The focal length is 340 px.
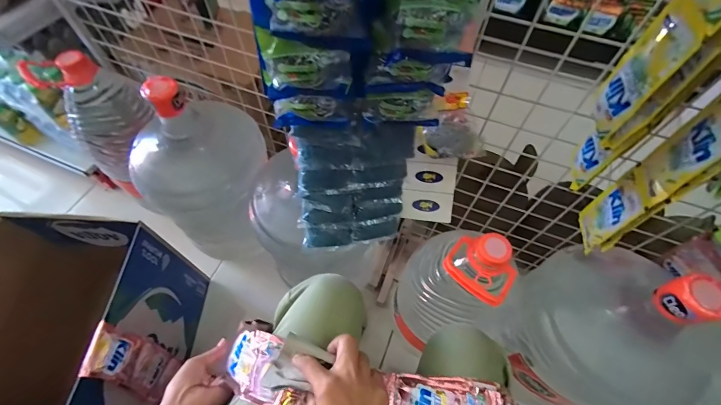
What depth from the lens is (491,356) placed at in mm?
476

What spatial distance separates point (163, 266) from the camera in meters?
0.713

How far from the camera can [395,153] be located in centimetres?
48.9

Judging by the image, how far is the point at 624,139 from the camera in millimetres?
360

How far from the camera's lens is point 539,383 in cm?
66.5

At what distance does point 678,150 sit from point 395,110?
1.045ft

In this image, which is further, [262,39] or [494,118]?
[494,118]

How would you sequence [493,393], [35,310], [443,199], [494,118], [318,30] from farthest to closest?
[35,310], [443,199], [494,118], [493,393], [318,30]

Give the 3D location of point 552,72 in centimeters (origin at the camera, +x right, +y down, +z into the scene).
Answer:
(24.1, -16.3, 42.6)

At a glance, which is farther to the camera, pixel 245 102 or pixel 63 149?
pixel 63 149

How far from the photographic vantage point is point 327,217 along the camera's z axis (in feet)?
1.878

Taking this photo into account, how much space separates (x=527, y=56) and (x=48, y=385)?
115.0 centimetres

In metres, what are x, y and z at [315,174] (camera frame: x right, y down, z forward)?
(-0.067, -0.042, 0.499)

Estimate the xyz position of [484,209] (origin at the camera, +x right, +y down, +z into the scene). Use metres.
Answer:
(0.264, 0.014, 0.721)

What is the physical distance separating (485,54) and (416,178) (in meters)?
0.256

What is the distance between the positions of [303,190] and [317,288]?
149 mm

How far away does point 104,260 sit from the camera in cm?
81.4

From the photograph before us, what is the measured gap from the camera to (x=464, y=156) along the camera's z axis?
544mm

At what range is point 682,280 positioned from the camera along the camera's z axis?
1.461 feet

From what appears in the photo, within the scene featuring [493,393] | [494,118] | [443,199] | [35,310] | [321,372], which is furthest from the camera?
[35,310]

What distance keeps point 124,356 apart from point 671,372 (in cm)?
88.8

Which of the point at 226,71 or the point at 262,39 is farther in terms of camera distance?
the point at 226,71

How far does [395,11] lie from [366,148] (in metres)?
0.198
